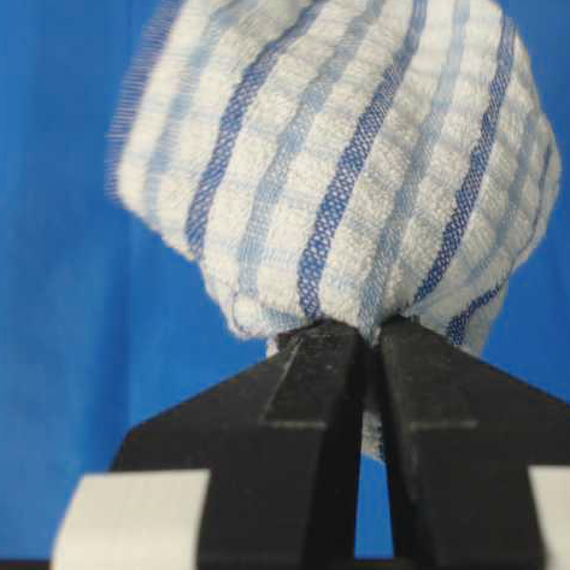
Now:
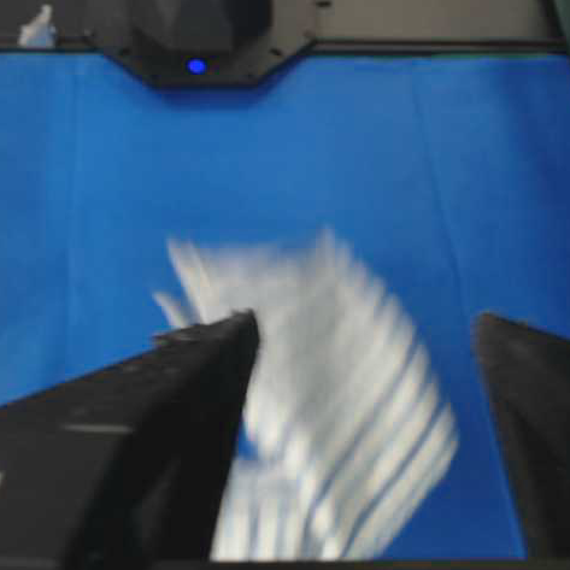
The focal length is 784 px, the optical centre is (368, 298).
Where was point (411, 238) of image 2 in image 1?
hidden
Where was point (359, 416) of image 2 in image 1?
hidden
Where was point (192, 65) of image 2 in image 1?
out of view
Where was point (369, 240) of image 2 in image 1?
hidden
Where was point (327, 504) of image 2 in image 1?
hidden
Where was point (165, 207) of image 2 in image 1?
hidden
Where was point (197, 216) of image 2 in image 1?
hidden
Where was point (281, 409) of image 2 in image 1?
hidden
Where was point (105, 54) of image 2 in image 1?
out of view
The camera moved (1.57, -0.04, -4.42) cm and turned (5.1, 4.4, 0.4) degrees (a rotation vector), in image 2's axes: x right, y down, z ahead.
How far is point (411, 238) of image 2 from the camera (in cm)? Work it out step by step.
In image 1: hidden, so can't triangulate
Estimated depth: about 60.0 cm
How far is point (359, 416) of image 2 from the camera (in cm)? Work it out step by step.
In image 1: hidden, so can't triangulate
Estimated depth: about 50.5 cm
